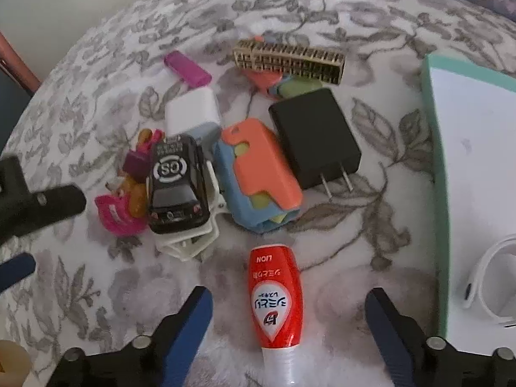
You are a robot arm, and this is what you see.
### Could you tell me whether the red-and-white tube would fit into a gap 1 centimeter wide? Write 1 for yes and 0 for no.
0

### Camera distance of the red-and-white tube?
12.5 centimeters

